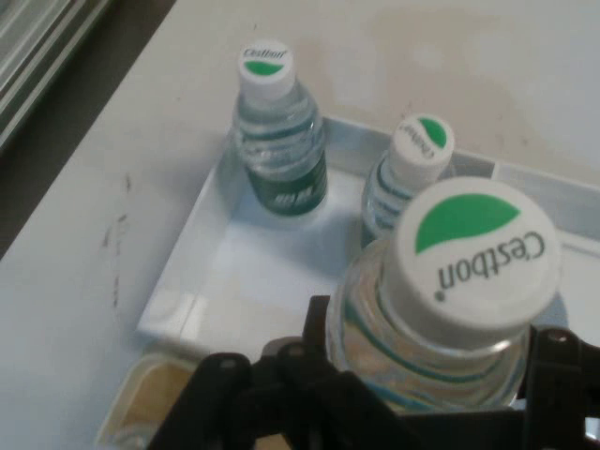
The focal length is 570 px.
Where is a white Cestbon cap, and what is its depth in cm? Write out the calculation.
Pixel: (265, 63)
Endpoints: (266, 39), (266, 99)
Apparent size = 99 - 39 = 60 px
True size ≈ 3.2 cm
Distance from the camera = focal length × true size / apparent size = 570 × 3.2 / 60 = 30.4 cm
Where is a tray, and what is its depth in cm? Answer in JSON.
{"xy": [245, 269], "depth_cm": 46.3}
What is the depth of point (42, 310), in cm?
46.2
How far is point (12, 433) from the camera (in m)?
0.425
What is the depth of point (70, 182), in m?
0.507
